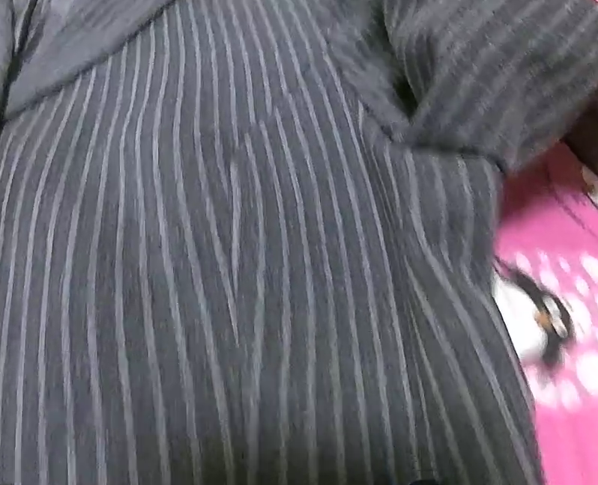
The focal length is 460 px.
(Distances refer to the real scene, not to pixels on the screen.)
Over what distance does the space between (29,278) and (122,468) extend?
7.0 centimetres

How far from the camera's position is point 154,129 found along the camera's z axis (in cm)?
18.0

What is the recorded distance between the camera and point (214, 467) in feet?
0.322

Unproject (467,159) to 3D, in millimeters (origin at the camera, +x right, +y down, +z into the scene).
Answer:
(52, -27, 135)

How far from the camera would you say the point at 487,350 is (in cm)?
11.4

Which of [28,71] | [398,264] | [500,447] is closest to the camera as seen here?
[500,447]

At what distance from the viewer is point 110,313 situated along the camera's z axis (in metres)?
0.122

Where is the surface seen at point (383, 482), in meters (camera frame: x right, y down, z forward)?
(0.023, 0.057, 0.102)

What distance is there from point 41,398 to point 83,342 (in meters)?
0.020

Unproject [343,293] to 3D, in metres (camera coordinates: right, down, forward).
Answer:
(0.013, 0.015, 0.139)

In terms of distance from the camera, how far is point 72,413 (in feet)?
0.330

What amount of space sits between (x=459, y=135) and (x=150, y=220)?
0.335 ft

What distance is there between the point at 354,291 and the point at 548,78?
0.317 ft

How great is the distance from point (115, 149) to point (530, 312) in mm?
167

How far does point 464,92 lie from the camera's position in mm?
131

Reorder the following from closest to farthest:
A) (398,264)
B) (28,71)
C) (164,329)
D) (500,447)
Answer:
(500,447)
(164,329)
(398,264)
(28,71)

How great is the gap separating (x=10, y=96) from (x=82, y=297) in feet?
0.476

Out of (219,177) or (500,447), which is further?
(219,177)

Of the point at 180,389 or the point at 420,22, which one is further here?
the point at 420,22

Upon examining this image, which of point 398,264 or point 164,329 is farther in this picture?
point 398,264

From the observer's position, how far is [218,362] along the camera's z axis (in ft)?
0.384

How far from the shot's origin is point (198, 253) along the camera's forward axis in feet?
0.458

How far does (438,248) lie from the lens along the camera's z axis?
0.441 ft
